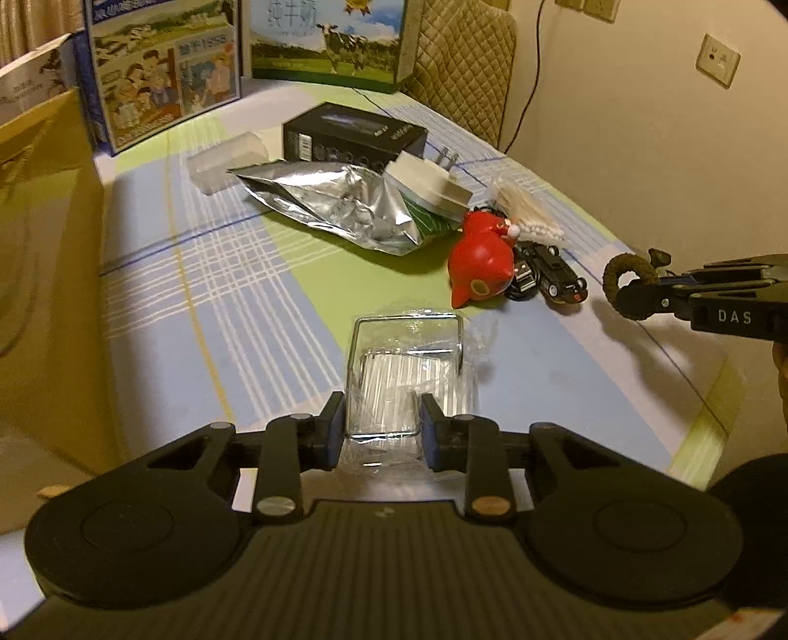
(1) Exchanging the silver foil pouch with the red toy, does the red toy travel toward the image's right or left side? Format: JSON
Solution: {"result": "left"}
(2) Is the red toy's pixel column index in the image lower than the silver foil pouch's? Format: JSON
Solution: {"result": "no"}
